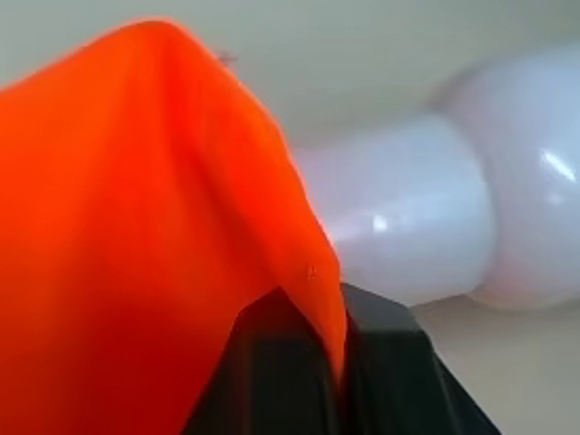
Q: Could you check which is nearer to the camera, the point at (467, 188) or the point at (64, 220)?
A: point at (64, 220)
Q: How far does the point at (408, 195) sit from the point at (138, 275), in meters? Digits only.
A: 0.043
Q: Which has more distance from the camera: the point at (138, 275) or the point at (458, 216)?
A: point at (458, 216)
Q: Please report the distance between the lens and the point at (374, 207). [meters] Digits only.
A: 0.118
